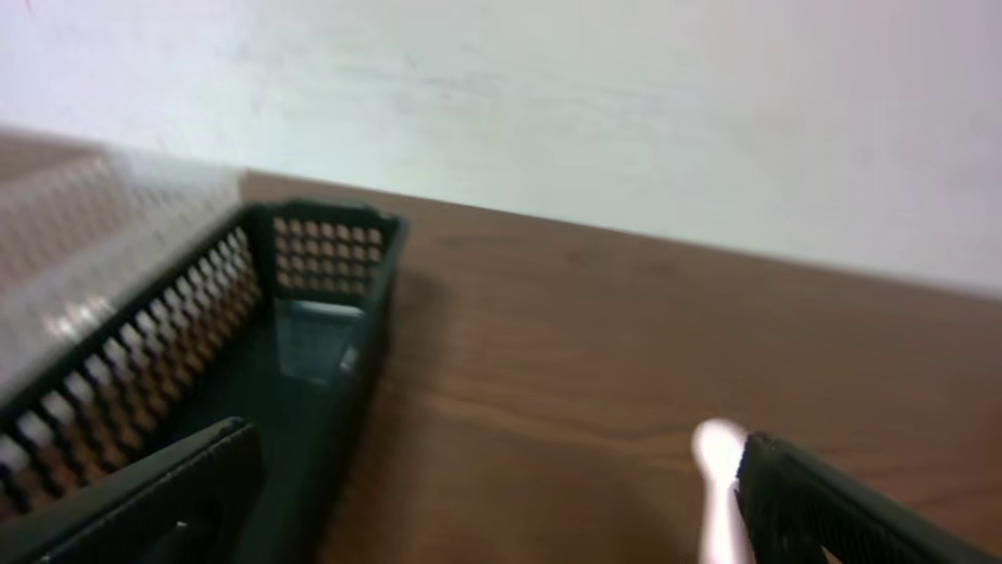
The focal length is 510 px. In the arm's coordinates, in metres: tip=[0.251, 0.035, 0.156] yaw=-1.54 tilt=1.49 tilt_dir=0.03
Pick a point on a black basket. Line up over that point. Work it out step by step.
Black basket: pixel (248, 337)
Spot straight below the gripper: below the image
Offset right in the image ≈ -0.177 m
Offset up in the image ≈ 0.233 m
Image right, in the arm's axes = (cos(yaw), sin(yaw)) = (cos(-1.54), sin(-1.54)) = (0.031, -1.000)
Image up, in the arm's axes = (-sin(yaw), cos(yaw)) = (1.000, 0.031)
Move = offset right × image right + offset up × image up = -0.177 × (0.031, -1.000) + 0.233 × (1.000, 0.031) = (0.228, 0.184) m
Target = tip + move = (0.251, 0.035) + (0.228, 0.184) = (0.479, 0.219) m
Distance to move = √(0.228² + 0.184²) = 0.293 m
Lined up before moving (within 0.02 m)? 0.293 ≥ 0.02, so no
